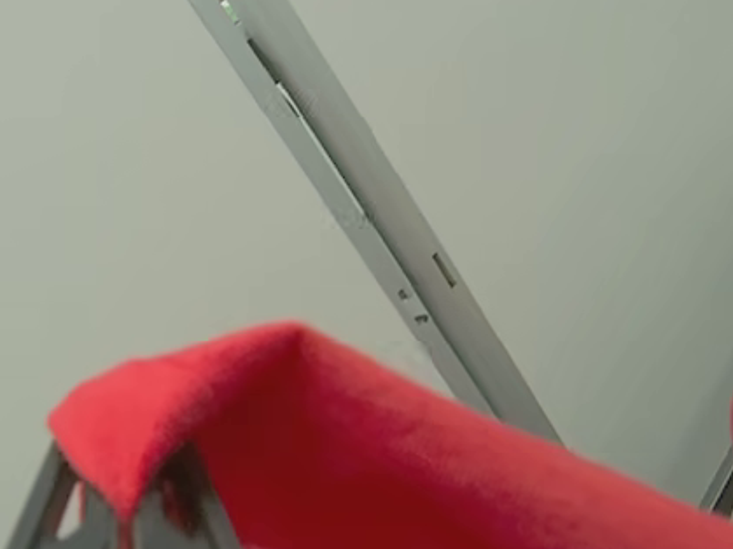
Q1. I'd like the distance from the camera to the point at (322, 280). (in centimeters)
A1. Depth: 71.3cm.

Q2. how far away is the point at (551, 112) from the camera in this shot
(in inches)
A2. Its depth is about 37.8in.

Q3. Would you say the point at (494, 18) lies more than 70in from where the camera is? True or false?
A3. False

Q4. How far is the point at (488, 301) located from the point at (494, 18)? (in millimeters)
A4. My estimate is 279mm.

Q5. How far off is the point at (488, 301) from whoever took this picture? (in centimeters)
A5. Approximately 85.0cm.

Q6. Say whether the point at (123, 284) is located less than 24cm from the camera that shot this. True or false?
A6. False

